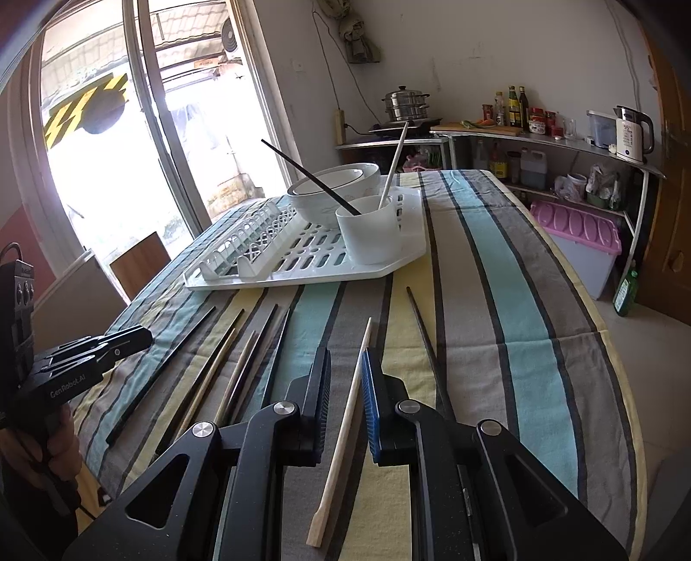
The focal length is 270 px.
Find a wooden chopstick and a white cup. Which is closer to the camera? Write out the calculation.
Wooden chopstick: pixel (334, 470), depth ≈ 14.4 cm
White cup: pixel (370, 234), depth ≈ 27.9 cm
Compare the depths: 14.4 < 27.9
Closer: wooden chopstick
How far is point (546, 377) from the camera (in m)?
0.15
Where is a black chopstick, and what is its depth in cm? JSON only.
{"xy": [329, 191], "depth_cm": 30.9}
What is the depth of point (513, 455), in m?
0.05
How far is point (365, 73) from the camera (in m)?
1.43
